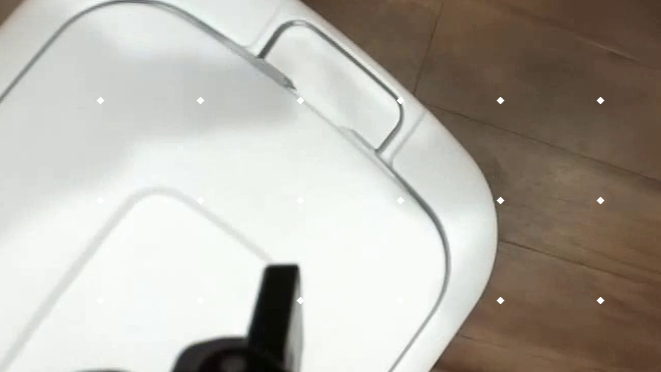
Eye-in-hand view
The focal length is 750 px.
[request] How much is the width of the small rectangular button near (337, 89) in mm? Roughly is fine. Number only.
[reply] 37
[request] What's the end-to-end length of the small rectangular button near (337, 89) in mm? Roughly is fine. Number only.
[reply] 86
